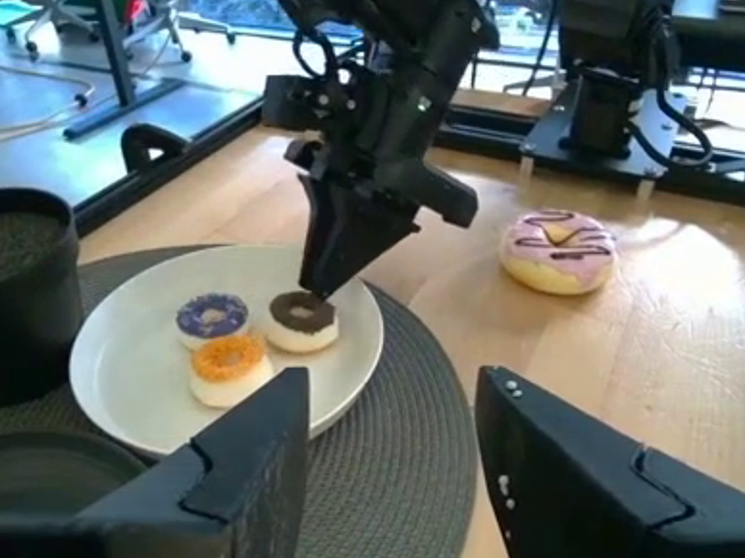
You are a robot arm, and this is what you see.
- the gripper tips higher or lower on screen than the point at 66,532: higher
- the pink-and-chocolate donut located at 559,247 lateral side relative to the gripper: right
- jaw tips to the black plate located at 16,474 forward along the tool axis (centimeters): 17.4
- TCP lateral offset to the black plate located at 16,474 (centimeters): left 17.2
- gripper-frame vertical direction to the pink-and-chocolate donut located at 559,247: down
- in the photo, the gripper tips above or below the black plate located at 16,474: above
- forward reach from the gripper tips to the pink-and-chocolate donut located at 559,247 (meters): 0.345
